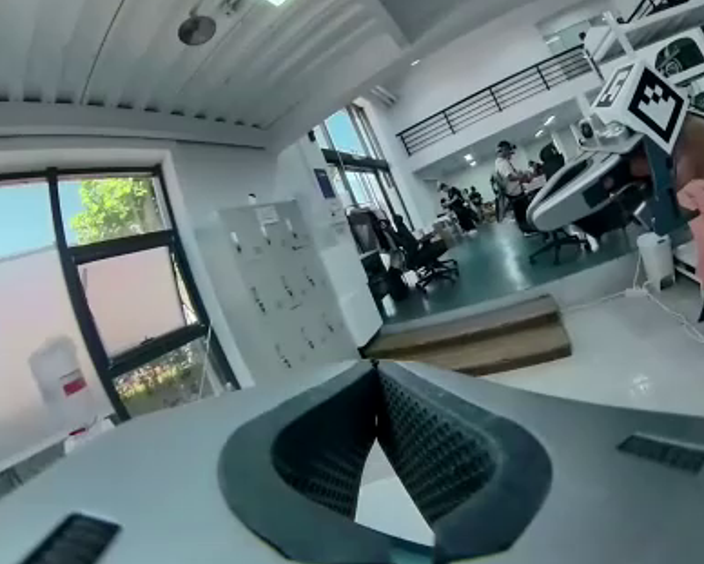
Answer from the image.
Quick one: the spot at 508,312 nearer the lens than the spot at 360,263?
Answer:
yes
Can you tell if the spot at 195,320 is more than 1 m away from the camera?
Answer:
yes
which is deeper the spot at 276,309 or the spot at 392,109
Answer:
the spot at 392,109
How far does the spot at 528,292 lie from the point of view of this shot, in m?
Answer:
2.5 m
